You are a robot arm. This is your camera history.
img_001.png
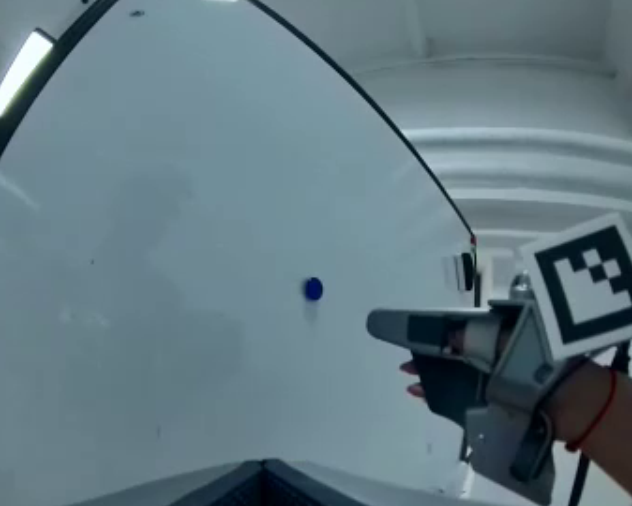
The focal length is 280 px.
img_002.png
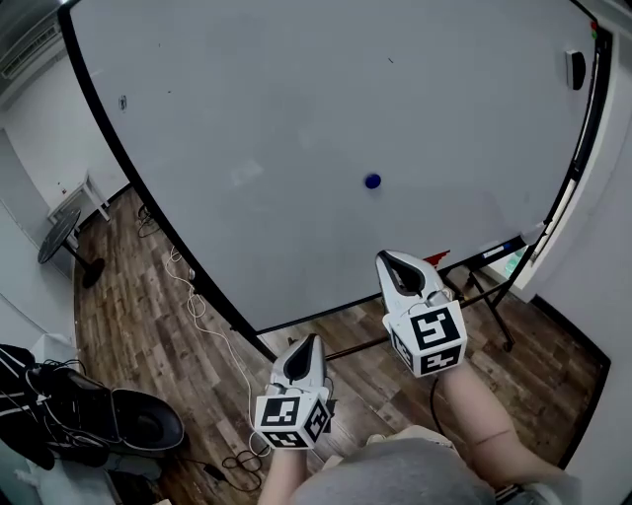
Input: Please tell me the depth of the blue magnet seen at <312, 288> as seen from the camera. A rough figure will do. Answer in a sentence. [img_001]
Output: I'd estimate 0.37 m.
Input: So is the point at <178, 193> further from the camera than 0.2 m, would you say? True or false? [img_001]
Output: true
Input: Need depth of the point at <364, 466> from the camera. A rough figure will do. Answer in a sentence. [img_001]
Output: It's roughly 0.39 m from the lens.
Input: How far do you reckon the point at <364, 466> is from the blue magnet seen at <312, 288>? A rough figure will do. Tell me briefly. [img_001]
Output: About 0.32 m, straight-line.
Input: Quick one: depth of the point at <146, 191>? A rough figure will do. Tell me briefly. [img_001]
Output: Roughly 0.24 m.
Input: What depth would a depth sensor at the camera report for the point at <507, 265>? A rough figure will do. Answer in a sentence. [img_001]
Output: I'd say 1.35 m.
